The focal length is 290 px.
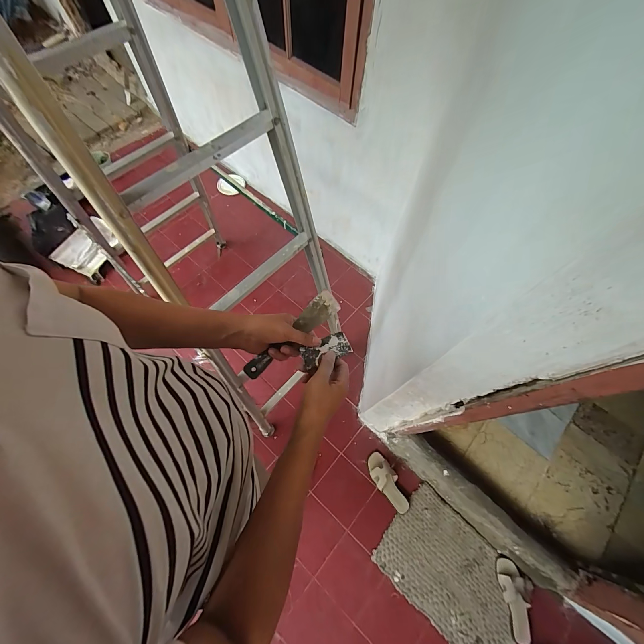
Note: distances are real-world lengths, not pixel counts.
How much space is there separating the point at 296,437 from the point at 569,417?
165.4cm

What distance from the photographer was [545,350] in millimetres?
367

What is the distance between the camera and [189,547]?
0.732 ft

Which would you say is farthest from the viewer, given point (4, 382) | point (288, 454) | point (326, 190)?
point (326, 190)

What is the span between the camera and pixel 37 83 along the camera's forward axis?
32.3 centimetres

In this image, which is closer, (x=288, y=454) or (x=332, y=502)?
(x=288, y=454)

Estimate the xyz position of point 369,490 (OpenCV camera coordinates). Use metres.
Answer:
(0.201, 0.716, 1.239)

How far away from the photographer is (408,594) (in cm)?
111.2

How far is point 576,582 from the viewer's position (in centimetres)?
109.4

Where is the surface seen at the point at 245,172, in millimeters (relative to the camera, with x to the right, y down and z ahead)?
(-502, -981, 1912)

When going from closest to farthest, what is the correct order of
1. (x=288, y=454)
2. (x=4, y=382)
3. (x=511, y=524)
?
(x=4, y=382)
(x=288, y=454)
(x=511, y=524)

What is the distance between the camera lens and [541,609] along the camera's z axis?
1143mm

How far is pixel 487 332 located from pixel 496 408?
0.674ft

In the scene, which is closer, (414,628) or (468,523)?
(414,628)

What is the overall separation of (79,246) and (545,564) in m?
2.88

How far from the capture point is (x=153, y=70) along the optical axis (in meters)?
0.81

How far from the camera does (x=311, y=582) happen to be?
3.654ft

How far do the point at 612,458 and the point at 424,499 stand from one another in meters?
0.95

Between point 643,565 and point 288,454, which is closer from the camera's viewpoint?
point 288,454

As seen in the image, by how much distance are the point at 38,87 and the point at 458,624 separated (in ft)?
5.91

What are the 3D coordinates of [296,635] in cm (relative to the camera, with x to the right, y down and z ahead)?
(-9.0, 112.7, 104.5)

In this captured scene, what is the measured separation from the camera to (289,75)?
1164 millimetres

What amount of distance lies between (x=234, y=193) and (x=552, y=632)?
2.71 metres
